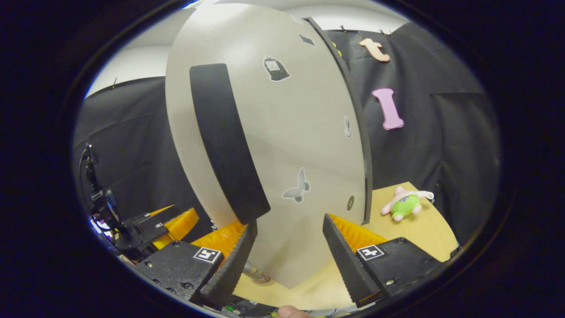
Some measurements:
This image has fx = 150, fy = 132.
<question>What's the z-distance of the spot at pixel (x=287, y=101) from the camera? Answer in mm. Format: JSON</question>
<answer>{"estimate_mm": 170}</answer>
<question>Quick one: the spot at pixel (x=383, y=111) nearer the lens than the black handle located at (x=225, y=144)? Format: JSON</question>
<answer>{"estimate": false}</answer>
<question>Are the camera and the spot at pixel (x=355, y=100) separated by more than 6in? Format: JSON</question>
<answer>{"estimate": true}</answer>
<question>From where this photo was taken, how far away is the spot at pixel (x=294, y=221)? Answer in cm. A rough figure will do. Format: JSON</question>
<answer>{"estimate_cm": 18}</answer>
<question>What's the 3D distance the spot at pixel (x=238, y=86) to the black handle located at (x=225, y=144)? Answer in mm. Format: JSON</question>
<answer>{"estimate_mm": 79}</answer>
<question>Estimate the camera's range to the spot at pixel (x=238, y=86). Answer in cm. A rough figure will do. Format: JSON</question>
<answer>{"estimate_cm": 13}</answer>
